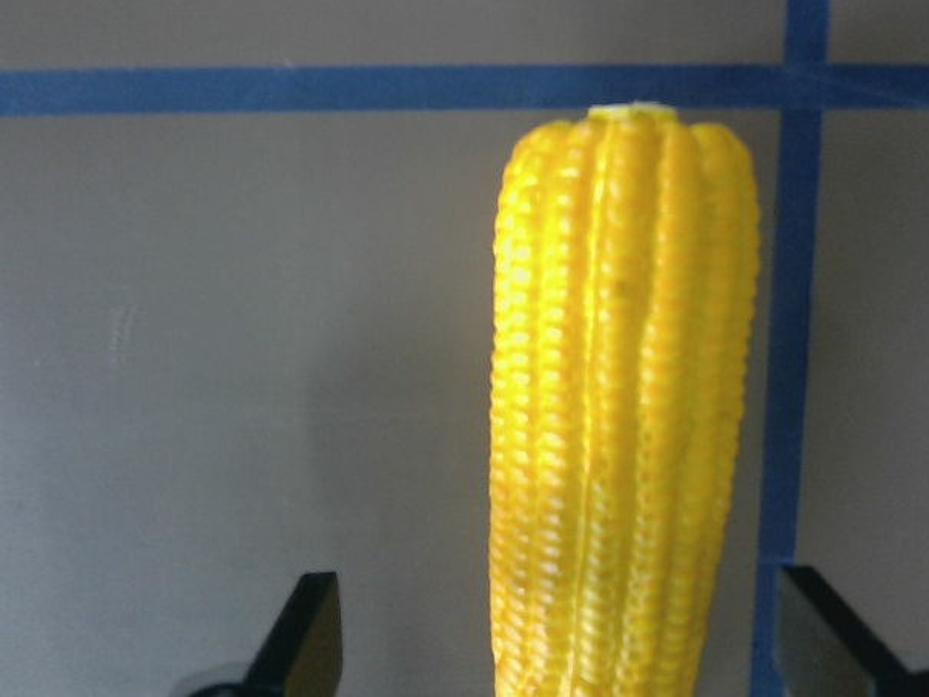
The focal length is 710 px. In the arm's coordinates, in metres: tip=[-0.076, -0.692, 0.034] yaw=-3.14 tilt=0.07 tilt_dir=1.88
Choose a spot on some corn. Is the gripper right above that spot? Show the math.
Corn: pixel (625, 227)
Where the gripper would land: (550, 585)
Offset right in the picture ≈ 0.012 m
Offset up in the picture ≈ 0.080 m
Picture right, in the arm's axes = (cos(yaw), sin(yaw)) = (cos(-3.14), sin(-3.14)) = (-1.000, -0.002)
Picture up, in the arm's axes = (-sin(yaw), cos(yaw)) = (0.002, -1.000)
Move = offset right × picture right + offset up × picture up = 0.012 × (-1.000, -0.002) + 0.080 × (0.002, -1.000) = (-0.012, -0.080) m
Goal = tip + move = (-0.076, -0.692) + (-0.012, -0.080) = (-0.088, -0.772) m
Length of the move = √((-0.012)² + (-0.080)²) = 0.081 m
Lined up (within 0.02 m)? 0.081 ≥ 0.02, so no
